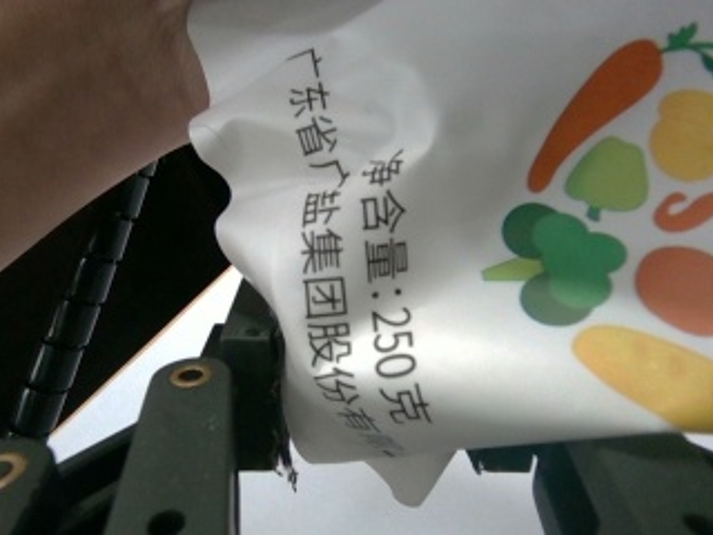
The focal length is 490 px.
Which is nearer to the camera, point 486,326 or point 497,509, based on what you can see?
point 486,326

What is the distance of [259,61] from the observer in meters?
0.095

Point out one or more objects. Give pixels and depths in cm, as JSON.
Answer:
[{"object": "white pouch", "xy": [473, 224], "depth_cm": 6.8}]

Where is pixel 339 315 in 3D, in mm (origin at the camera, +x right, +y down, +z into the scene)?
(-3, 7, 69)

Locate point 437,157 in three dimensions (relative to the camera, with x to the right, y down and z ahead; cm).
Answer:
(1.1, -1.5, 6.6)

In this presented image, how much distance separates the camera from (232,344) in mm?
79

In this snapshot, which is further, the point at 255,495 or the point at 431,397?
the point at 255,495

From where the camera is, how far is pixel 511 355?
0.205ft

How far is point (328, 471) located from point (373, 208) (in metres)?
0.195

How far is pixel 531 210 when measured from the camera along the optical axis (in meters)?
0.067

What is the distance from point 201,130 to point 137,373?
14.45 inches

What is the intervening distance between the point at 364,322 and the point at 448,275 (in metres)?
0.013

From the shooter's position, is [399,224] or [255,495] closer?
[399,224]

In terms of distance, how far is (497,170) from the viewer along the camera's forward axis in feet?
0.221

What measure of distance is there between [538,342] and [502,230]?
16 millimetres

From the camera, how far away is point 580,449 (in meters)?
0.064

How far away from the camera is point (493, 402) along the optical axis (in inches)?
2.48

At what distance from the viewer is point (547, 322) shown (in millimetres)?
63
